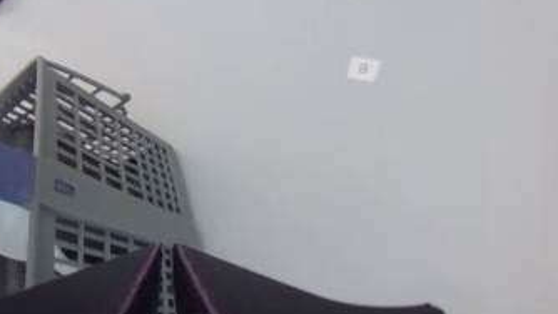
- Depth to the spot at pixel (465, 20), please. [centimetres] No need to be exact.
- 20 cm
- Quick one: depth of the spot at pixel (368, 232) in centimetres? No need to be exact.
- 18 cm
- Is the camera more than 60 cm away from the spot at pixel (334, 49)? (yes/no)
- no
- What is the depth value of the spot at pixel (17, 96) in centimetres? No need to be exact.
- 16 cm
